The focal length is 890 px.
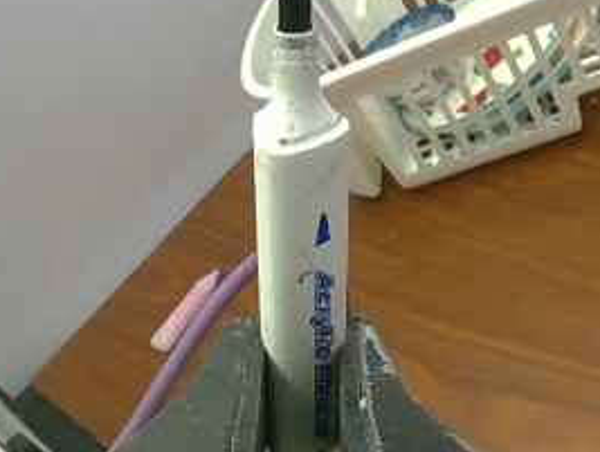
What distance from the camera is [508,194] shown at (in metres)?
0.756

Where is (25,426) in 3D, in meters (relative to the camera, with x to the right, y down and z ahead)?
(-0.270, 0.197, 0.871)

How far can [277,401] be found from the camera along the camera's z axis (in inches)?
5.24

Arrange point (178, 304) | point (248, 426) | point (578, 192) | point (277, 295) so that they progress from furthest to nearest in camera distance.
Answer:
point (178, 304)
point (578, 192)
point (277, 295)
point (248, 426)

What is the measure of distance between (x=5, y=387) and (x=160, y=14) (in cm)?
43.9

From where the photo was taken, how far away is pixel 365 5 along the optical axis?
93.2cm

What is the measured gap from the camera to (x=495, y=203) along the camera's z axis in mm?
758

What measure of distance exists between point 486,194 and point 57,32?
18.33 inches

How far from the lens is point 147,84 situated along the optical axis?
98.3 cm

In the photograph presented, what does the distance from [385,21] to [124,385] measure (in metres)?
0.475

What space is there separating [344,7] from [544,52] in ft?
0.945

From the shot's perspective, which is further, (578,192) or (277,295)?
(578,192)

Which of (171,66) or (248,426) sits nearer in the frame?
(248,426)

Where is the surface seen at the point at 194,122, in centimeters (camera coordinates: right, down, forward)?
(-12.2, -12.0, 102.9)

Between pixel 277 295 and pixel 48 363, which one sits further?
pixel 48 363

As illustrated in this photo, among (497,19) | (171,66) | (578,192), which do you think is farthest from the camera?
(171,66)

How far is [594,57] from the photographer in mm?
699

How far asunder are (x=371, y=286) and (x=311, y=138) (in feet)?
2.149

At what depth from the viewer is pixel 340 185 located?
0.118m

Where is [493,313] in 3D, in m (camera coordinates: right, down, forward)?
(0.147, 0.067, 0.672)

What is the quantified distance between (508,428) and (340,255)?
0.506 metres

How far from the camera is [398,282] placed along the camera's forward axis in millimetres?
750

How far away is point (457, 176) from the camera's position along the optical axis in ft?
2.654
